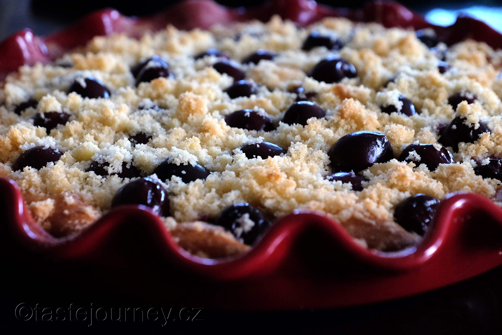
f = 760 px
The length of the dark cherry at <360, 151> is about 2.4 centimeters.
